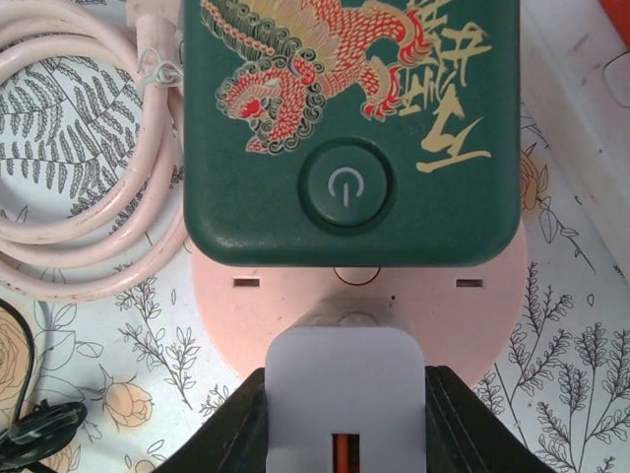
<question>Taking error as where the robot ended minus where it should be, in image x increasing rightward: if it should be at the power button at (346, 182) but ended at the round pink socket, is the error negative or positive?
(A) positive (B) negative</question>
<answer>(A)</answer>
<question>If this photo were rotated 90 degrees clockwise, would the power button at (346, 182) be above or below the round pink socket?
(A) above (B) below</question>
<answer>(A)</answer>
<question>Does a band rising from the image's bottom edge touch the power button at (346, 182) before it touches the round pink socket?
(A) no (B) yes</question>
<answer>(A)</answer>
